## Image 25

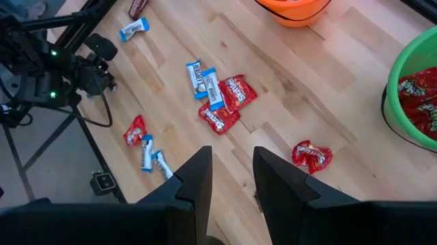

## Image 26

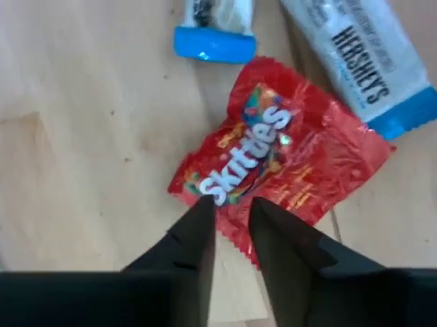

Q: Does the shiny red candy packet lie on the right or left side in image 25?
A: right
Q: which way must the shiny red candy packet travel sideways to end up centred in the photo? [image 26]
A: left
